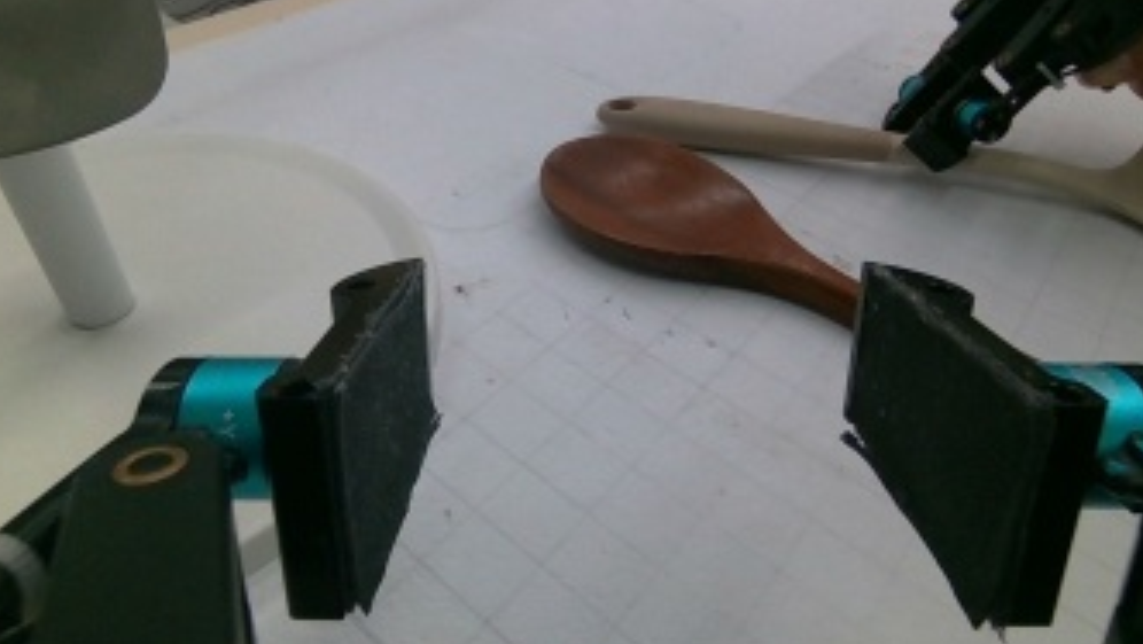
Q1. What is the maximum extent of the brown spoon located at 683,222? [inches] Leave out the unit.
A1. 4.1

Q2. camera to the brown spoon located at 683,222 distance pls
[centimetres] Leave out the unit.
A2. 28.2

